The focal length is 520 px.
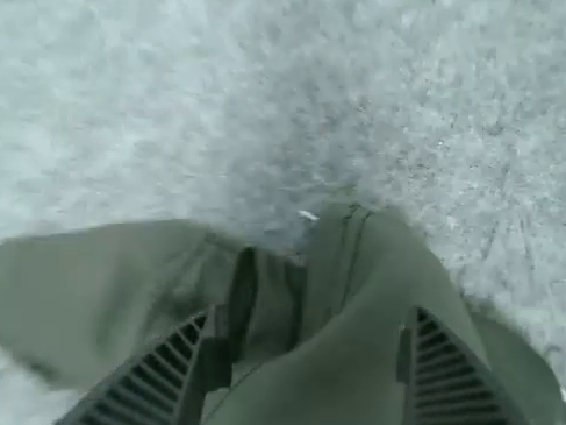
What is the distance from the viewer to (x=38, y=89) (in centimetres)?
26.3

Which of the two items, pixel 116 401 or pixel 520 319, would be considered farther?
pixel 520 319

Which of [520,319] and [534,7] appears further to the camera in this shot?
[534,7]

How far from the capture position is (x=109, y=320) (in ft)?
0.67

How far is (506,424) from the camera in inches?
3.33

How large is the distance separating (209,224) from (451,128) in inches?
4.70

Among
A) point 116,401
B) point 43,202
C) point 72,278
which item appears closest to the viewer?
point 116,401

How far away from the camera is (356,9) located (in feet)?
0.88

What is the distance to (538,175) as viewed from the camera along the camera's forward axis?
0.24 metres

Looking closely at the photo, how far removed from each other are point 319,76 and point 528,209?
0.370ft

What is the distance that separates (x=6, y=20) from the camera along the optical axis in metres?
0.28

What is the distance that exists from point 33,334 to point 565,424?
0.22 meters

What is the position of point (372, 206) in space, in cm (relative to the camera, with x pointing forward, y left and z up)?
(23.7, -4.0, 0.3)

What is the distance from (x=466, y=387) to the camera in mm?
95

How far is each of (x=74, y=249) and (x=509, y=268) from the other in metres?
0.18

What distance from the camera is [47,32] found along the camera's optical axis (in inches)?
10.71

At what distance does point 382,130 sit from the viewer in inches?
9.78

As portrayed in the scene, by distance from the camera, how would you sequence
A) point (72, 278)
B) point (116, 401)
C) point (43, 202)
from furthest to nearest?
point (43, 202) > point (72, 278) > point (116, 401)

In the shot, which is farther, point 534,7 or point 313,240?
point 534,7

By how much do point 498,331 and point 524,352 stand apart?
1.2 centimetres

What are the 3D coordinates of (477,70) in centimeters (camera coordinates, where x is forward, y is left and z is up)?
(25.5, -9.1, 6.6)

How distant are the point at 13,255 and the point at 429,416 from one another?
0.20m

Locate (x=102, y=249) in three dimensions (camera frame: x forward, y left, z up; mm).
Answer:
(216, 75, -16)
